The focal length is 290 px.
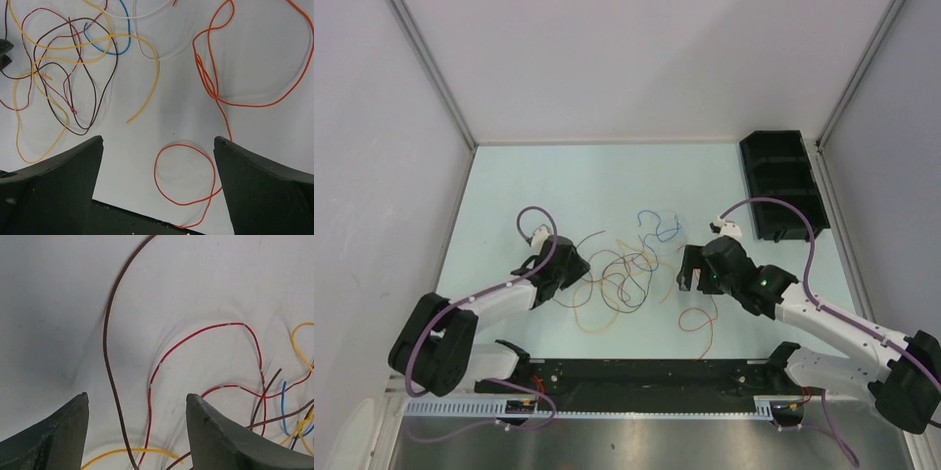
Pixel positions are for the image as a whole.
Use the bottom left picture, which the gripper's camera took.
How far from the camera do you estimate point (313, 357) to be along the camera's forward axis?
0.860ft

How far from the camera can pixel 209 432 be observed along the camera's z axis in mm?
102

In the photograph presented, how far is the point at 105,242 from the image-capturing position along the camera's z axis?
14.7cm

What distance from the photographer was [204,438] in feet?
0.36

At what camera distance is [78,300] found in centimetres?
14.5

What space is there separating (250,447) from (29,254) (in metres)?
0.12

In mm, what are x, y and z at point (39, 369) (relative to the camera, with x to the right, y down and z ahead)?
(-58, 8, 140)

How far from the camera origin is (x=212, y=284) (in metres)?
0.19

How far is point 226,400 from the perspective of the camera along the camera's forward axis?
21.4 centimetres

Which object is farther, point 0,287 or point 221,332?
point 221,332

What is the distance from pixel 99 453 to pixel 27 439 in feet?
0.28

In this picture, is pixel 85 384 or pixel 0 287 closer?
pixel 0 287

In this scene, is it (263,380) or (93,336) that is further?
(263,380)

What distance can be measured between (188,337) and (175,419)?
55 mm

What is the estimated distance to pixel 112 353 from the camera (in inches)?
6.28

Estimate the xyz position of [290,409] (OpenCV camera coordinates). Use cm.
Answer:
(11.6, 5.0, 25.8)

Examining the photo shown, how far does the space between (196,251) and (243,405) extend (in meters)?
0.12
